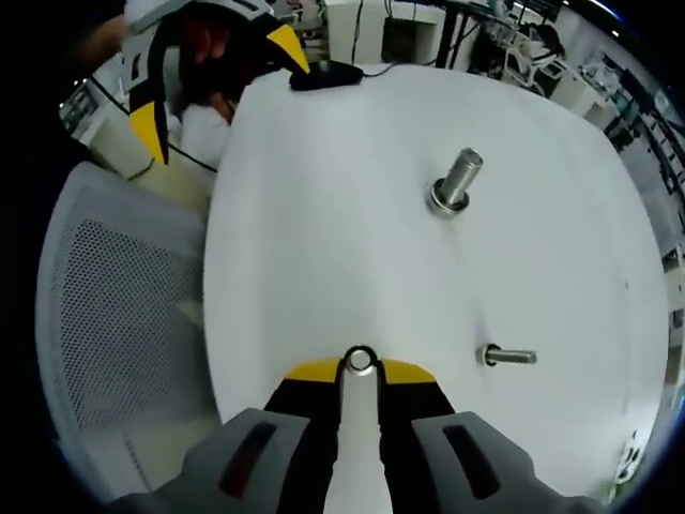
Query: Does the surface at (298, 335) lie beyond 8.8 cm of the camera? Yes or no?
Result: Yes
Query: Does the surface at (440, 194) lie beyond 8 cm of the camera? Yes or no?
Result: Yes
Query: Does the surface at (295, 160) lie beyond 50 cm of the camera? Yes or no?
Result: No
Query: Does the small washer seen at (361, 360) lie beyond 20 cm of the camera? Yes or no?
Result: No
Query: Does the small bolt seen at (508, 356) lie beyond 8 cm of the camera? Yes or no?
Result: Yes
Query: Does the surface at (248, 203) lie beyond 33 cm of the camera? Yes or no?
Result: No
